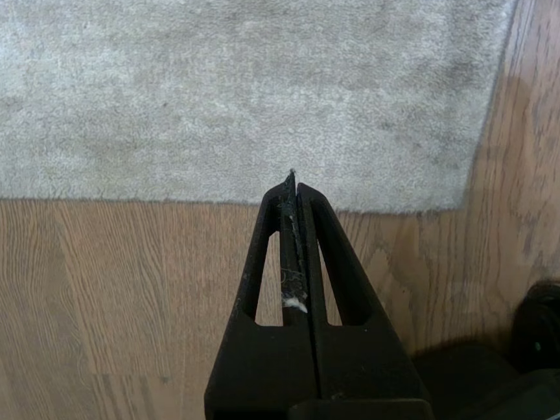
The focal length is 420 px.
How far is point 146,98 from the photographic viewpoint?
1.425 feet

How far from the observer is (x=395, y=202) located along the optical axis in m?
0.46

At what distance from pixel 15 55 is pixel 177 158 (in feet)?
0.63

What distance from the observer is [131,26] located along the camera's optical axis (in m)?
0.41

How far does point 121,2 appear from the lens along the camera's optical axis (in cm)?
39.9

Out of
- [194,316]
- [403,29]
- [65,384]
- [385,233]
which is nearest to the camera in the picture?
[403,29]

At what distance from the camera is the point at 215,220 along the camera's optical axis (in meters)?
0.50

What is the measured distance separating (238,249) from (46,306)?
0.28 m

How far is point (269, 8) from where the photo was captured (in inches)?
15.89

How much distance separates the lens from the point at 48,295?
1.783ft

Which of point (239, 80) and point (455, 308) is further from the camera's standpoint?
point (455, 308)

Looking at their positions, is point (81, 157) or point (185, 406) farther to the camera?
point (185, 406)

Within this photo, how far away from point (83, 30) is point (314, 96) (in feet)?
0.79

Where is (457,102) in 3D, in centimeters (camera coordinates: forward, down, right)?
(42.9, -10.7, 17.6)

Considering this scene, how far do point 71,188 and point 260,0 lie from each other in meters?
0.29

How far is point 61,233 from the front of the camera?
505 millimetres

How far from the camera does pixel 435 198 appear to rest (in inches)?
18.33

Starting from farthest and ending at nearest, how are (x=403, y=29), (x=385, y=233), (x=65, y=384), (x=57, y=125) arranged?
(x=65, y=384) > (x=385, y=233) > (x=57, y=125) > (x=403, y=29)

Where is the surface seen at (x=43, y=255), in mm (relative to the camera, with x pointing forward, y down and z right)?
(519, 58, -302)

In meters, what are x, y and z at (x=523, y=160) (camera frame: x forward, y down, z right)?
(0.475, -0.054, 0.267)

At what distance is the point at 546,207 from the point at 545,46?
0.587ft

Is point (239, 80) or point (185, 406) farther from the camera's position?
point (185, 406)

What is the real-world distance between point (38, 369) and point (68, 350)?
0.07 metres
